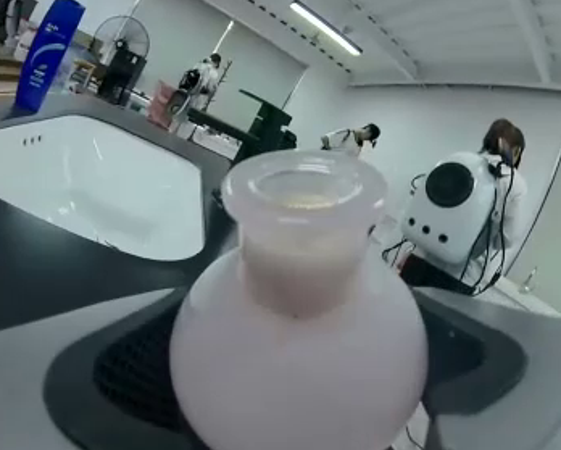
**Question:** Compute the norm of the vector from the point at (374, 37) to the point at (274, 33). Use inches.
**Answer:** 85.5

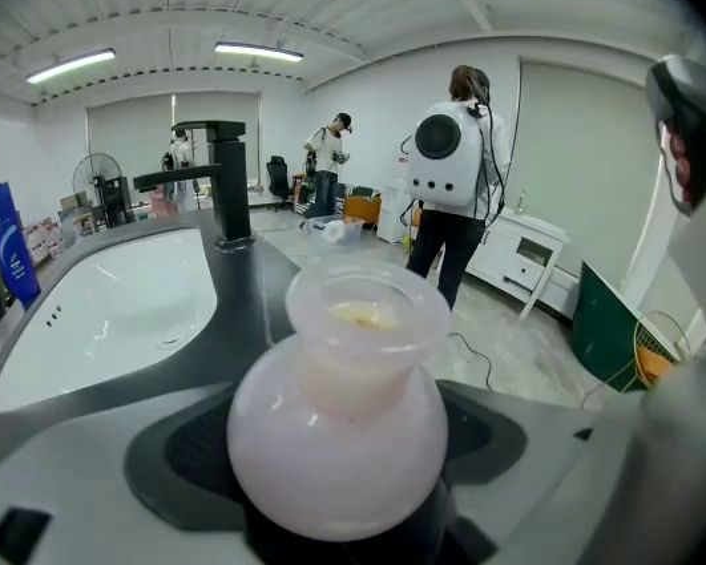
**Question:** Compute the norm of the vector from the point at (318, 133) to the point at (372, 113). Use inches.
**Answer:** 53.8

